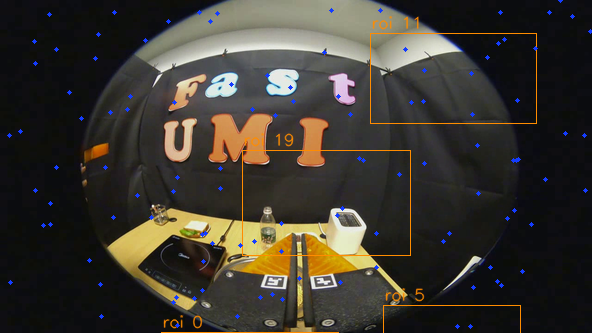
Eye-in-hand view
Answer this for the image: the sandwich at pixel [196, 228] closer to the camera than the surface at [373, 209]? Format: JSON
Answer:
{"estimate": true}
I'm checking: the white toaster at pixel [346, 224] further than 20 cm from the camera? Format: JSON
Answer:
{"estimate": true}
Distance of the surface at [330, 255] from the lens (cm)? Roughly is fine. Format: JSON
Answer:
{"estimate_cm": 10}
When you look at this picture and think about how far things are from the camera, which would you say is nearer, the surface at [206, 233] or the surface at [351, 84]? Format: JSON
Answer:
{"estimate": "surface at [206, 233]"}
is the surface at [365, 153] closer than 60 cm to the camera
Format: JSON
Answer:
{"estimate": false}
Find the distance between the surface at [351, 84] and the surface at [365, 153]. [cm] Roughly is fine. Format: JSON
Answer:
{"estimate_cm": 56}
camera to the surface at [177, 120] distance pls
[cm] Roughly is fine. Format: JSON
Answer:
{"estimate_cm": 72}
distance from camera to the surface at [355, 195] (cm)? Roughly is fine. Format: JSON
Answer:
{"estimate_cm": 89}
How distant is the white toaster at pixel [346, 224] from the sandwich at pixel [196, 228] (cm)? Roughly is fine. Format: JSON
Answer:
{"estimate_cm": 65}
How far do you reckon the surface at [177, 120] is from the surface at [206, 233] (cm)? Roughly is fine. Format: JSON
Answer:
{"estimate_cm": 85}
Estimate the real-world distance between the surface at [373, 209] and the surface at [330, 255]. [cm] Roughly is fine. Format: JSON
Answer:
{"estimate_cm": 97}
